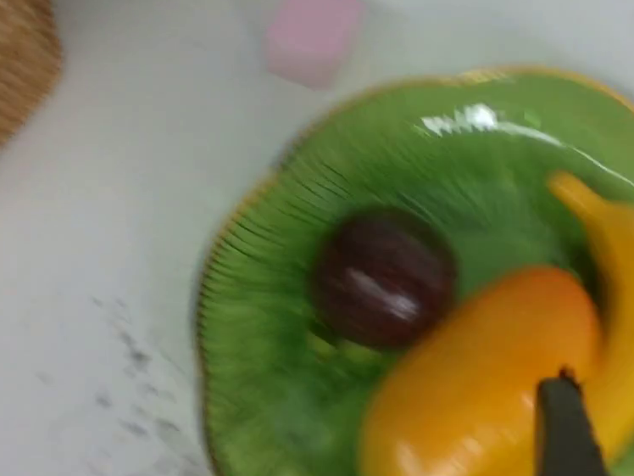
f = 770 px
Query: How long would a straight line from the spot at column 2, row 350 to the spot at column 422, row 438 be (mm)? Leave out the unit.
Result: 184
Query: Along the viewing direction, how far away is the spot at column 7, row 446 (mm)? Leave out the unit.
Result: 329
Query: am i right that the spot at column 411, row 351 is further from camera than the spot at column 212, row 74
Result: no
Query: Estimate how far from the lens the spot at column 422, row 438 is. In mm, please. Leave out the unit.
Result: 278
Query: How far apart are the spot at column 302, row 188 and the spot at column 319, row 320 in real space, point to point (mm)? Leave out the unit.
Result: 58
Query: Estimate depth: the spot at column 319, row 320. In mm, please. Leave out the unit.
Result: 341
